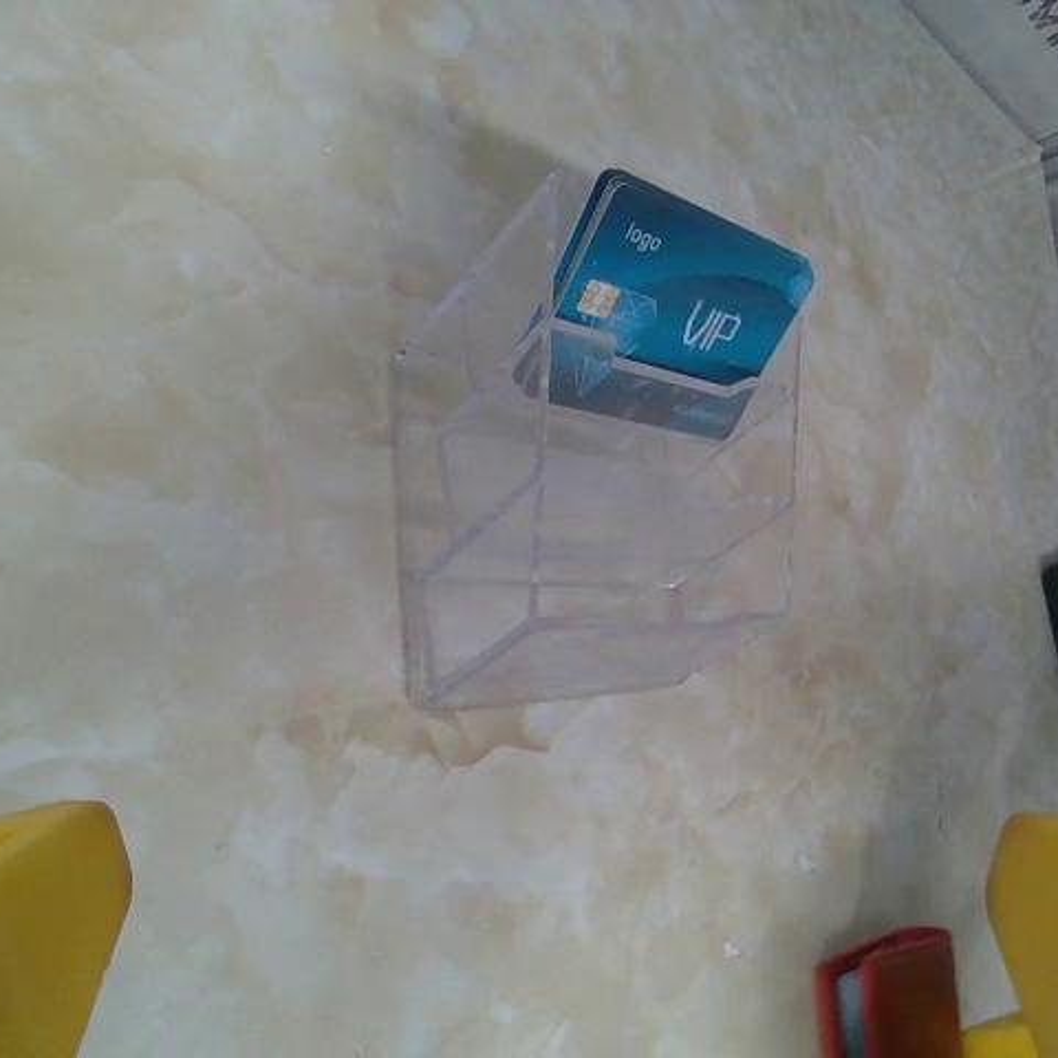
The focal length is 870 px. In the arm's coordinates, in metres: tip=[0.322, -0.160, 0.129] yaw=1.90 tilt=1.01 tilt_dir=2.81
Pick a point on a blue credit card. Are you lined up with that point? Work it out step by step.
Blue credit card: at (679, 309)
Where the gripper would land if lowered straight down: (157, 815)
Error right in the picture ≈ 0.095 m
Error up in the picture ≈ 0.127 m
Picture right, in the arm's axes = (cos(yaw), sin(yaw)) = (cos(1.90), sin(1.90)) = (-0.323, 0.946)
Picture up, in the arm's axes = (-sin(yaw), cos(yaw)) = (-0.946, -0.323)
Move = error right × picture right + error up × picture up = 0.095 × (-0.323, 0.946) + 0.127 × (-0.946, -0.323) = (-0.151, 0.049) m
Goal = tip + move = (0.322, -0.160) + (-0.151, 0.049) = (0.171, -0.111) m
Length of the move = √((-0.151)² + 0.049²) = 0.159 m
Lined up (within 0.02 m)? 0.159 ≥ 0.02, so no
